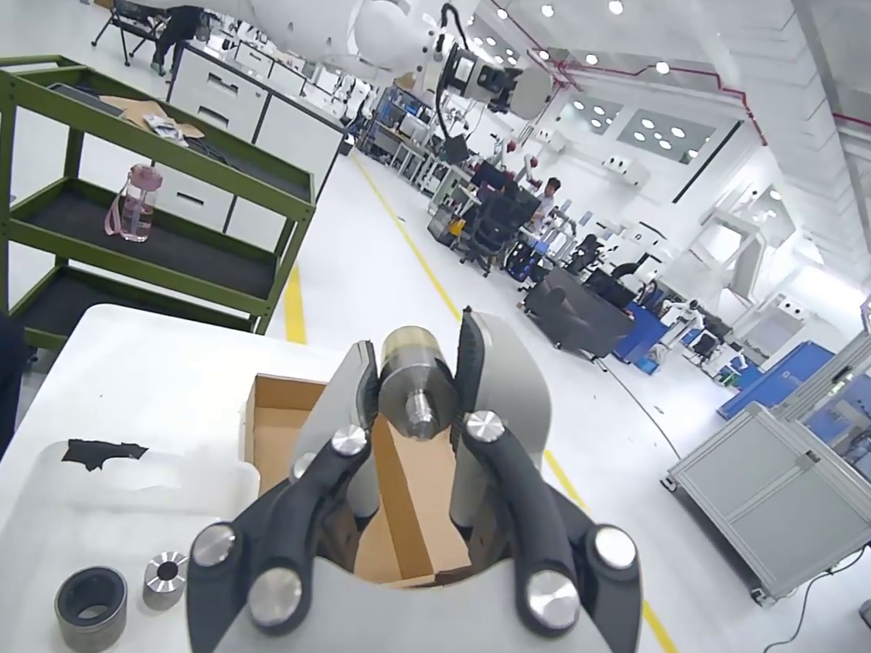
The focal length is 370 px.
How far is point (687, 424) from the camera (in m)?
3.79
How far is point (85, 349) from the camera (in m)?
0.51
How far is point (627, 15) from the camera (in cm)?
437.0
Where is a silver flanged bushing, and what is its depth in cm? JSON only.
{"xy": [91, 600], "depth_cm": 30.3}
